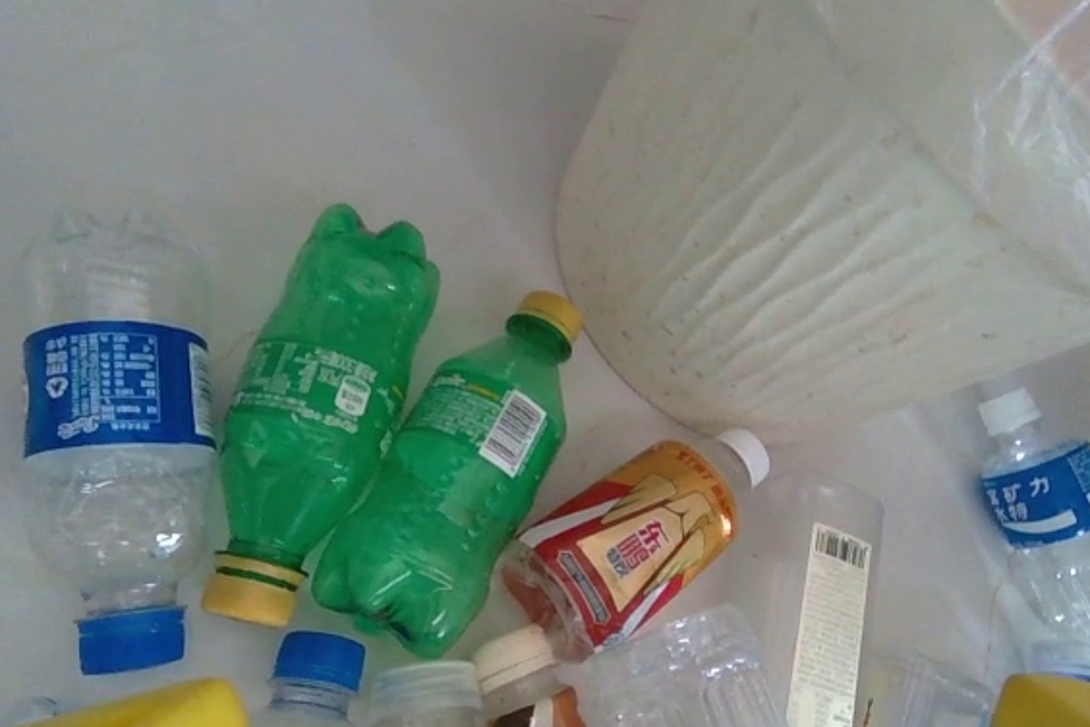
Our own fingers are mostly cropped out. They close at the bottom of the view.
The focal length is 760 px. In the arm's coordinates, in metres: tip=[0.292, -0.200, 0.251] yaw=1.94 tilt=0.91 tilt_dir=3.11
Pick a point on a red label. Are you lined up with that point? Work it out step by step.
Red label: at (625, 540)
Where the gripper would land if it went straight down: (363, 725)
Gap right in the image ≈ 0.089 m
Gap up in the image ≈ 0.067 m
Image right, in the arm's axes = (cos(yaw), sin(yaw)) = (cos(1.94), sin(1.94)) = (-0.361, 0.933)
Image up, in the arm's axes = (-sin(yaw), cos(yaw)) = (-0.933, -0.361)
Move = gap right × image right + gap up × image up = 0.089 × (-0.361, 0.933) + 0.067 × (-0.933, -0.361) = (-0.095, 0.059) m
Goal = tip + move = (0.292, -0.200) + (-0.095, 0.059) = (0.197, -0.141) m
Distance to move = √((-0.095)² + 0.059²) = 0.112 m
Lined up (within 0.02 m)? 0.112 ≥ 0.02, so no
